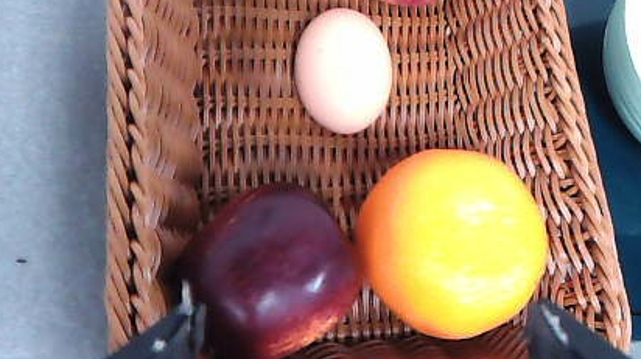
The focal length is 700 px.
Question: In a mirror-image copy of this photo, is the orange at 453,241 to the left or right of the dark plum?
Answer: Left.

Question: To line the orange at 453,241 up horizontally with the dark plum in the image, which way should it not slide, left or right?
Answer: Right.

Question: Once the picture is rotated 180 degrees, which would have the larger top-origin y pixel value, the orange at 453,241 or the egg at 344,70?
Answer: The egg.

